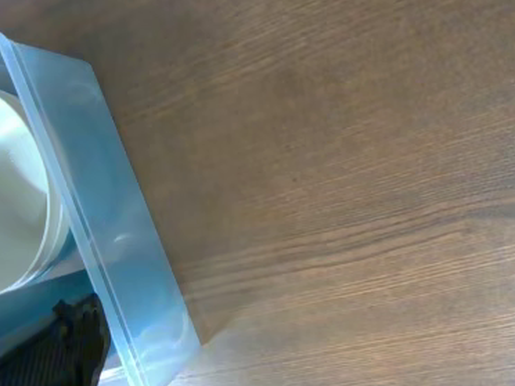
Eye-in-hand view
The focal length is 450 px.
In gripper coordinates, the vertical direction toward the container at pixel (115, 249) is down.
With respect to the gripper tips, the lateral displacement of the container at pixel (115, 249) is 16.3cm to the left.
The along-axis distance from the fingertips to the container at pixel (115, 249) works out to 21.4cm.
